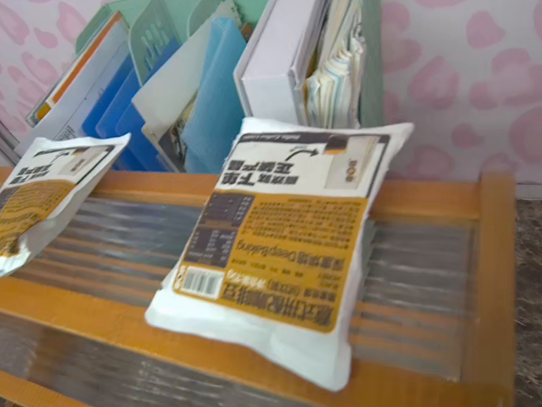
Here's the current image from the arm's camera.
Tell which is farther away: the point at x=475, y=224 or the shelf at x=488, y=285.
The point at x=475, y=224
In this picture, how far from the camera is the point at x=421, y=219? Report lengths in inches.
Approximately 7.5 inches
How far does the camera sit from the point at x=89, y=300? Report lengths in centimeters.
Approximately 20.0 centimeters
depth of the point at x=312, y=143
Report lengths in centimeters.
Approximately 20.9 centimeters
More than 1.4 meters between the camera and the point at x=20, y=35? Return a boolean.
False
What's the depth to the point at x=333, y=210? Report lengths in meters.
Approximately 0.176 meters
